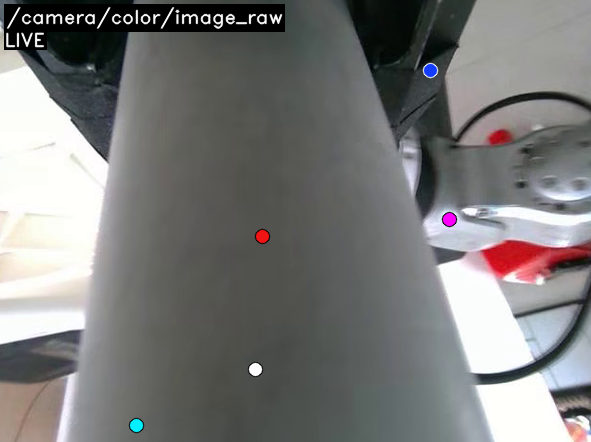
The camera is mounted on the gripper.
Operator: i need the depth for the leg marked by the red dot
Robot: 43 mm
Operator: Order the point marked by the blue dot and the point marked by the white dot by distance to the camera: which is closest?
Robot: The point marked by the white dot
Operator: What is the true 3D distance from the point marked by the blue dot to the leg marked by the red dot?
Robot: 42 mm
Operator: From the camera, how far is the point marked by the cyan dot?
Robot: 37 mm
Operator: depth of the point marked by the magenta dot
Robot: 213 mm
